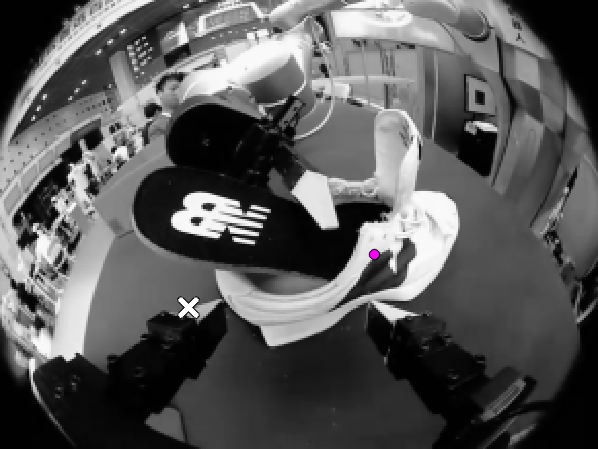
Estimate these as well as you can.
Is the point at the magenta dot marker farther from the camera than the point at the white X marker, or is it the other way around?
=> the point at the white X marker
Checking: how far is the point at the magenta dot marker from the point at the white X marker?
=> 9.6 inches
